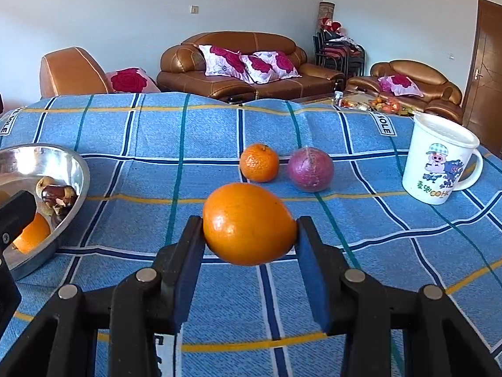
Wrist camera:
(1) If a tape measure were stretched from the white cartoon mug seen at (437, 158) to the tangerine seen at (259, 162), which way would it unroll in the image, right or left?
A) right
B) left
Solution: B
(2) If the column index for the white cartoon mug seen at (437, 158) were accidentally copied from the tangerine seen at (259, 162), would it be too small or too large, with columns numbered left to right?
A) too large
B) too small
Solution: B
